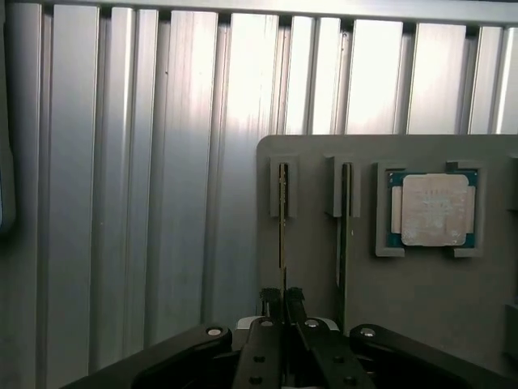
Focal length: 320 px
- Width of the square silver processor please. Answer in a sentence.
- It's about 4.2cm across.
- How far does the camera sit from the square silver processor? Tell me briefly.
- 18.9cm.
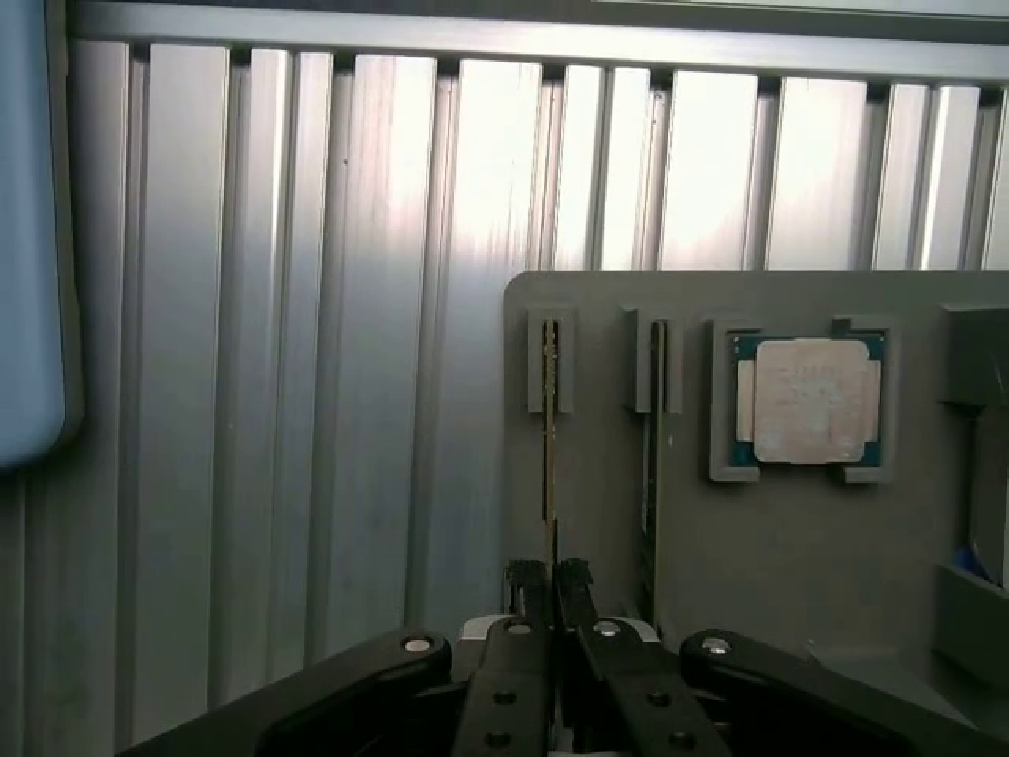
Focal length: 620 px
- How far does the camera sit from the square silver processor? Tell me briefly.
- 21.5cm.
